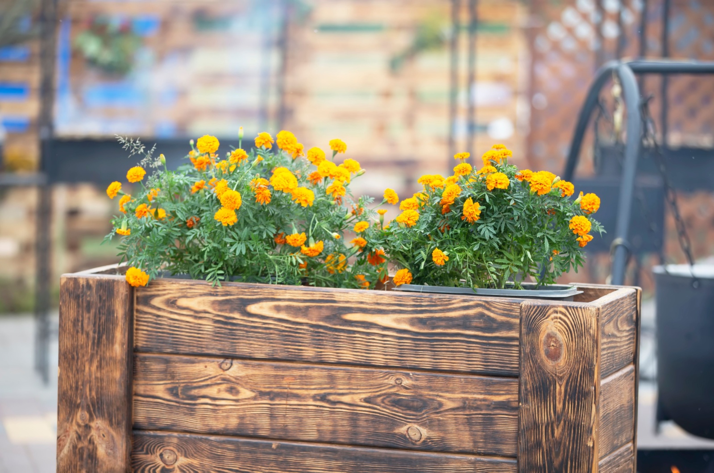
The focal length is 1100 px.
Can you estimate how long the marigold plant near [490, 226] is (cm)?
around 39cm
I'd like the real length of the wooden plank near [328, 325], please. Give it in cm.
I make the wooden plank near [328, 325] about 68cm.
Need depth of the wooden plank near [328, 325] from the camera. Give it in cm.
Approximately 198cm.
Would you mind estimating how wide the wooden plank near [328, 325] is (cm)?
The wooden plank near [328, 325]: about 13cm.
